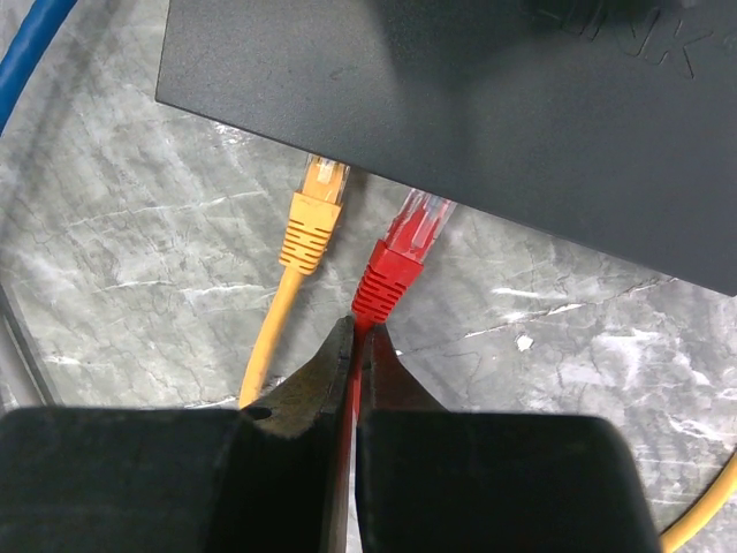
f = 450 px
- farther from lens, pixel [617, 424] or pixel [198, 101]: pixel [617, 424]
- real distance pixel [480, 279] to pixel [202, 159]: 0.094 metres
- pixel [525, 334] depth from viewpoint: 0.154 metres
- pixel [556, 287] distance to camera: 0.148 metres
- measured depth of pixel [118, 248]: 0.145 metres
- depth at pixel [202, 159]: 0.136 metres
- pixel [617, 424] to pixel [525, 334] straight line: 0.054 metres
